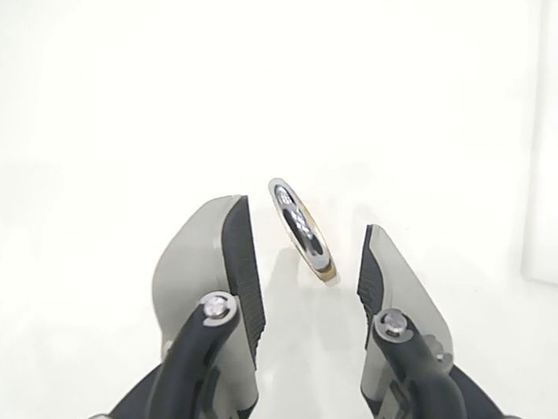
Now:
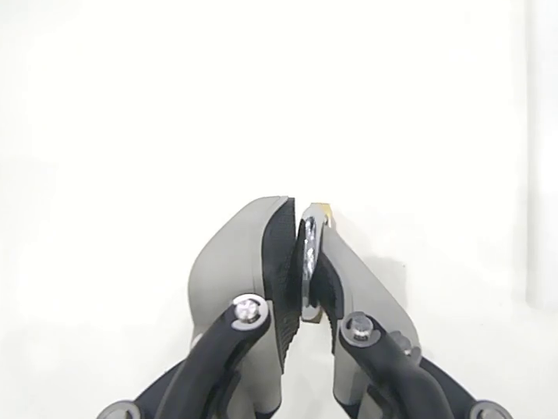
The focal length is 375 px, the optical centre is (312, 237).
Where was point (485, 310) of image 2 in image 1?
[481, 281]
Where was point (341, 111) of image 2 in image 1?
[364, 90]
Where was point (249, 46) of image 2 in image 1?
[287, 27]
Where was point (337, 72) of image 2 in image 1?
[364, 56]
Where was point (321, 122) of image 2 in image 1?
[344, 97]
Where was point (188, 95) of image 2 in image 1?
[228, 65]
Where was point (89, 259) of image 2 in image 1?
[122, 200]
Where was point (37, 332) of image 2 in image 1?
[67, 262]
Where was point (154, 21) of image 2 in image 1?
out of view
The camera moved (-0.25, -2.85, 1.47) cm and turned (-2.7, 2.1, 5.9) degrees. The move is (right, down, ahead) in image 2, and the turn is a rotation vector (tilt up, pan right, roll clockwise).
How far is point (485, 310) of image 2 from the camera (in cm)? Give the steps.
Match in image 1: (481, 281)
Lens distortion: small
Without the rotation = (481, 281) rotated by (2.7, -2.1, -5.9) degrees = (467, 246)
Shift in y = 246 - 310 = -64 px
Pixels from centre = 246 - 237 = 9 px
Depth = (focal length × move down - pixels from centre × move ahead) / shift = (375 × (-2.85) - 9 × 1.47) / (-64) = (-1068.75 - 13.23) / (-64) = -1081.98 / (-64) = 16.9 cm
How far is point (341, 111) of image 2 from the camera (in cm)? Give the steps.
Match in image 1: (364, 90)
Lens distortion: small
Without the rotation = (364, 90) rotated by (2.7, -2.1, -5.9) degrees = (334, 66)
Shift in y = 66 - 111 = -45 px
Pixels from centre = 66 - 237 = -171 px
Depth = (focal length × move down - pixels from centre × move ahead) / shift = (375 × (-2.85) - (-171) × 1.47) / (-45) = (-1068.75 - (-251.37)) / (-45) = -817.38 / (-45) = 18.2 cm
